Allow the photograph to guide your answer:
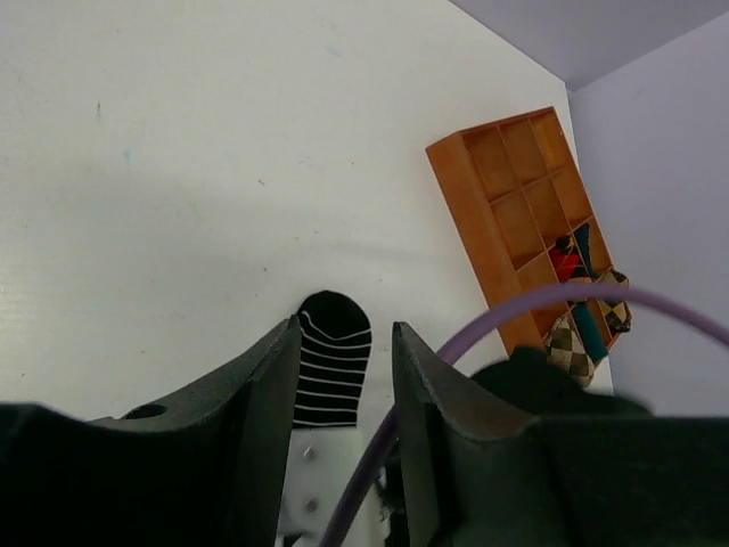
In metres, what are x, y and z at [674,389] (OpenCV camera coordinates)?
(0.477, 0.172, 0.674)

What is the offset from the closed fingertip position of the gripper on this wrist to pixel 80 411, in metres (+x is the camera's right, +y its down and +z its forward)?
(-0.165, 0.064, 0.118)

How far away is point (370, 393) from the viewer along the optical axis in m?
0.41

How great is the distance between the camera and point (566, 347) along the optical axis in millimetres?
523

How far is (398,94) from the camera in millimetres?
508

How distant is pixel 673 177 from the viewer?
0.70m

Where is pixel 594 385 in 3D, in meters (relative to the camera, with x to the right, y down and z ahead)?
(0.350, 0.165, 0.669)

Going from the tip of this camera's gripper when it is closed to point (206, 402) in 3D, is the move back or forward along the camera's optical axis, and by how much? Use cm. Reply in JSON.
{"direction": "back", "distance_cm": 7.1}

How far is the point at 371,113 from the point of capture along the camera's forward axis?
47.4 centimetres

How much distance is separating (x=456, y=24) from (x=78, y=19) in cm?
48.2

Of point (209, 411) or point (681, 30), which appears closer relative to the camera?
point (209, 411)

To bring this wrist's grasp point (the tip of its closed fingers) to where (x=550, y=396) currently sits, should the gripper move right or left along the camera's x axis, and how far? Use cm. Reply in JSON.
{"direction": "right", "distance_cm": 7.5}

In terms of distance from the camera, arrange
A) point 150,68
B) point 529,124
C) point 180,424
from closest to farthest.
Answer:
point 180,424 < point 150,68 < point 529,124

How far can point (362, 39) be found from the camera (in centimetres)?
48.7

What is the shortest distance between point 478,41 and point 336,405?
0.56 m

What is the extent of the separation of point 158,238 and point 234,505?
0.913 ft

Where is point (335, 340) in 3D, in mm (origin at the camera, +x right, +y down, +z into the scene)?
(-24, 55, 387)

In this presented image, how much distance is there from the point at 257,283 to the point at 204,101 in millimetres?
152

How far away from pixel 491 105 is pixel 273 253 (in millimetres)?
430

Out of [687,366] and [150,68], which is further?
[687,366]

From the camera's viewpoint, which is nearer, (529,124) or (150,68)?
(150,68)

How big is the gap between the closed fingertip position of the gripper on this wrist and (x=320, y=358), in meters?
0.23

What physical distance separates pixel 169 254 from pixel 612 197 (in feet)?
2.44

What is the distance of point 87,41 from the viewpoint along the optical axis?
30.9cm

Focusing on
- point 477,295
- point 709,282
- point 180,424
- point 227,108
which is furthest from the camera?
point 709,282

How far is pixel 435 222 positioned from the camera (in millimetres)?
508

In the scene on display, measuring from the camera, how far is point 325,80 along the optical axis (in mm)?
442
